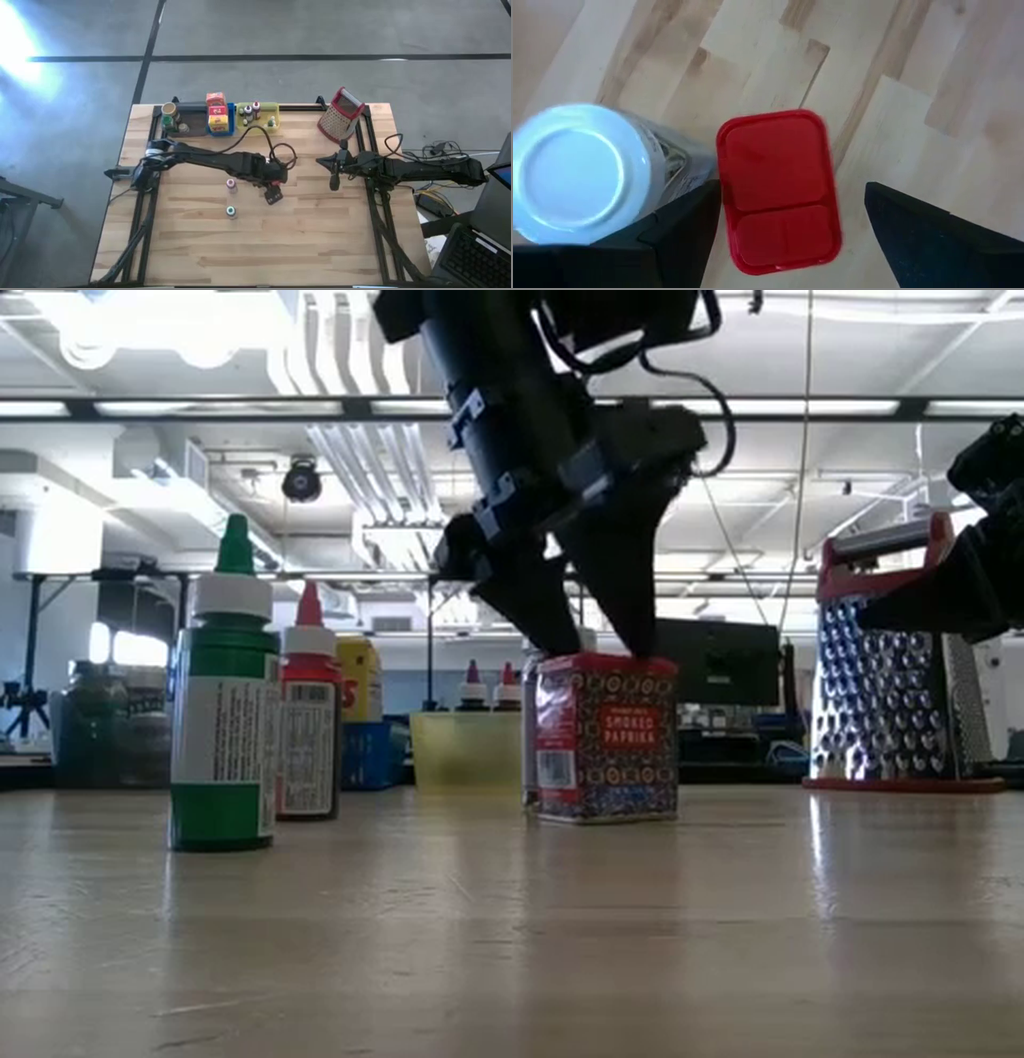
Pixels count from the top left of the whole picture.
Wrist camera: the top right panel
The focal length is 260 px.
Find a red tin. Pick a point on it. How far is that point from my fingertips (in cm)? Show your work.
Where the fingertips would meet: pixel (794, 192), depth: about 11.0 cm
Red tin: pixel (779, 188), depth: about 10.5 cm
Forward = object depth - fingertip depth = 10.5 - 11.0 = -0.5 cm
Right of the fingertips: about -0.7 cm
Down from the fingertips: about -0.2 cm
Distance = sqrt(forward^2 + right^2 + down^2) = sqrt((-0.5)^2 + (-0.7)^2 + (-0.2)^2) = 0.9 cm
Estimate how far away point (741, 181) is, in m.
0.105
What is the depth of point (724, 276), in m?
0.181
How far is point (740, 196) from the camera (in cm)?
10.5
